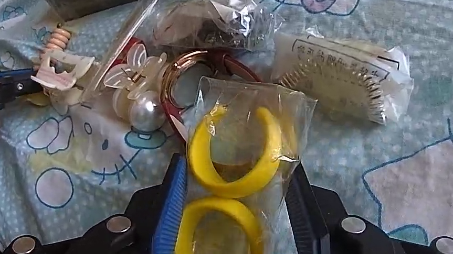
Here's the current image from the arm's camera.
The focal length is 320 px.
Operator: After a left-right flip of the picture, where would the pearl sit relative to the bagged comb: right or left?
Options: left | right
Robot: right
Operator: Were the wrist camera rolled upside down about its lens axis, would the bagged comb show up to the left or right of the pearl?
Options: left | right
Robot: left
